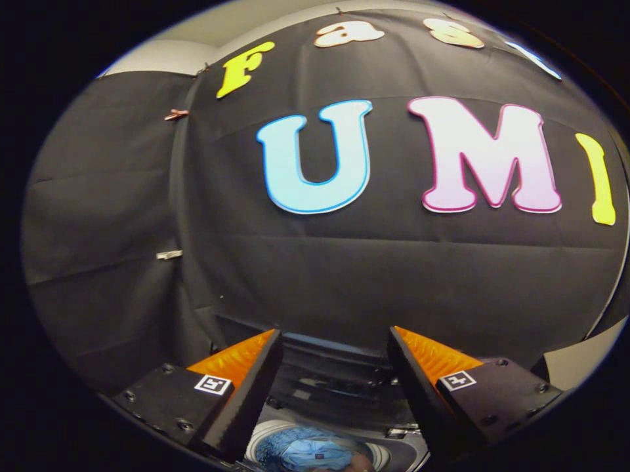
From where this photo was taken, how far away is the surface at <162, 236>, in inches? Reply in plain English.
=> Measured from the camera, the surface at <162, 236> is 29 in away.
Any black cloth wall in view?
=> Yes.
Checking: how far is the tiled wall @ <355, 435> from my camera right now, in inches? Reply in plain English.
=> I don't see the tiled wall anywhere in the frame.
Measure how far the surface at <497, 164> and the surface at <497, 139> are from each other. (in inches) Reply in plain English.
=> As the crow flies, the surface at <497, 164> to the surface at <497, 139> is 3 in.
